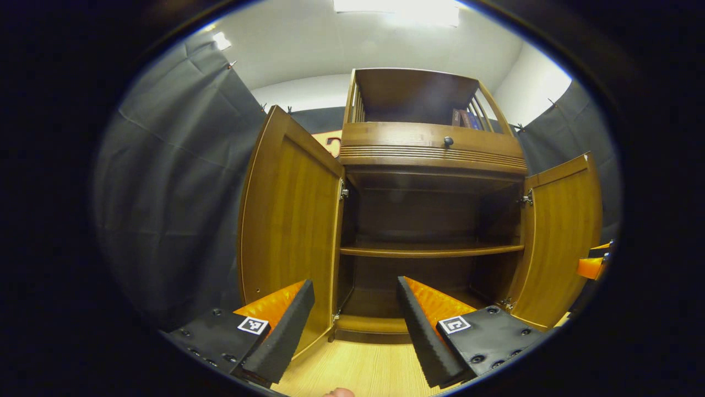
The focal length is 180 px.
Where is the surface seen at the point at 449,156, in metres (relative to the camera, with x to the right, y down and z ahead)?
(0.258, -0.135, 0.398)

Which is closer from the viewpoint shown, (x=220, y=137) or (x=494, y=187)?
(x=494, y=187)

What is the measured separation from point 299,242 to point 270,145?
17.3 centimetres

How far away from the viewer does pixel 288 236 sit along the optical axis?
237 mm

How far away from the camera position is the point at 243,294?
13.9 cm

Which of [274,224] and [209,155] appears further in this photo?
[209,155]

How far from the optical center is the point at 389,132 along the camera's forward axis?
445 millimetres

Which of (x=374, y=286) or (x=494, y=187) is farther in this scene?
(x=374, y=286)

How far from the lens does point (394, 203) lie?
757 mm

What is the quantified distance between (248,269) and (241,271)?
0.01 metres

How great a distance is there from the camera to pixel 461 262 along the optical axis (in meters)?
0.67

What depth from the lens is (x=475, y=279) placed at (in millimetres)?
588

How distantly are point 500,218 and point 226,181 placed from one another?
1.22 metres

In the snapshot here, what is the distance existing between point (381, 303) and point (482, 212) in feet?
2.08

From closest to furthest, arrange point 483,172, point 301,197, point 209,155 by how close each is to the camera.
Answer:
1. point 301,197
2. point 483,172
3. point 209,155

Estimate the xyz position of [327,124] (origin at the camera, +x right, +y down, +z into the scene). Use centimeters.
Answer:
(-16.2, -60.4, 110.1)

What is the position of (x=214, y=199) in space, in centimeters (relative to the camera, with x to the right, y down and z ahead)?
(-63.5, -1.2, 63.7)

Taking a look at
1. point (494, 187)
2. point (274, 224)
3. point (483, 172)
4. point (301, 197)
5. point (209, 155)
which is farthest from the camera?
point (209, 155)

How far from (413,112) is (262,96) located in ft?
7.69

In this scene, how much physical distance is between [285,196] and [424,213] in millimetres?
652

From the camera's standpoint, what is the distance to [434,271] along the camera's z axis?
2.293 feet

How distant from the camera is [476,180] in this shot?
0.41 m

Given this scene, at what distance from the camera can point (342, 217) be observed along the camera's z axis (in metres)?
0.44
